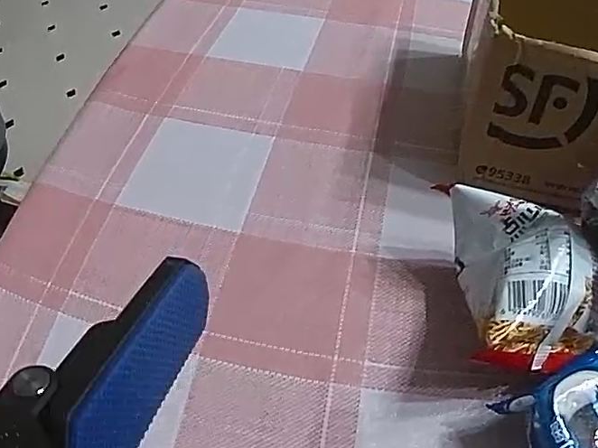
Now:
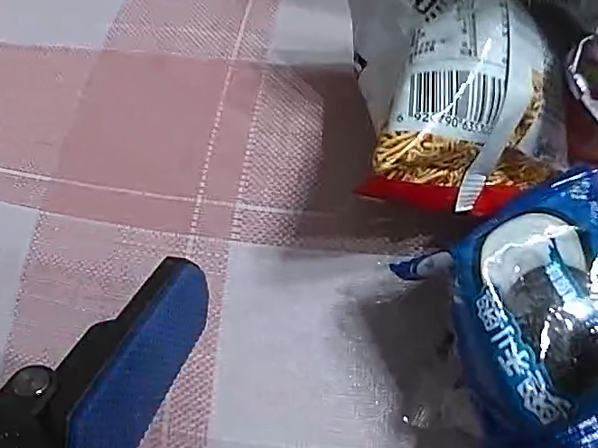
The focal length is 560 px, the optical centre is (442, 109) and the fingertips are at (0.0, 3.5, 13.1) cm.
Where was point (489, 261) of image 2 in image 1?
[558, 400]
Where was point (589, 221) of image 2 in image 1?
out of view
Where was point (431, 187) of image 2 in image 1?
[518, 354]
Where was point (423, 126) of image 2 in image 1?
[517, 316]
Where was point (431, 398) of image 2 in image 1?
out of view
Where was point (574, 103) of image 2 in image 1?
out of view
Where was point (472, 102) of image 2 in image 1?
[547, 300]
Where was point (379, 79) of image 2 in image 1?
[477, 279]
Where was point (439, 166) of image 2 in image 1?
[525, 341]
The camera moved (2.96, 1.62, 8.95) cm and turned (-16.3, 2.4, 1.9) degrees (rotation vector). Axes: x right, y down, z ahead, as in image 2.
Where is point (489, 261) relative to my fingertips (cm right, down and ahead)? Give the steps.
In image 1: (558, 400)
Lens distortion: too large to triangulate
Estimated depth ≈ 14.7 cm
Right of the camera = (x - centre x) × depth / focal length = (489 - 442) × 14.7 / 560 = 1.2 cm
Down from the camera = (y - centre y) × depth / focal length = (261 - 109) × 14.7 / 560 = 4.0 cm
From the fingertips = (right, down, depth) - fingertips = (1.2, 4.0, 14.7) - (0.0, 3.5, 13.1) = (1.2, 0.5, 1.6) cm
If I closed now, would that point be between the fingertips? maybe
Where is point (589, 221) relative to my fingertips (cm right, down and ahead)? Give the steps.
In image 1: out of view, so can't triangulate
Estimated depth ≈ 16.3 cm
Right of the camera ≈ 4.4 cm
Down from the camera ≈ 3.4 cm
From the fingertips = (right, down, depth) - fingertips = (4.4, 3.4, 16.3) - (0.0, 3.5, 13.1) = (4.4, -0.1, 3.2) cm
If I closed now, would that point be between the fingertips? no
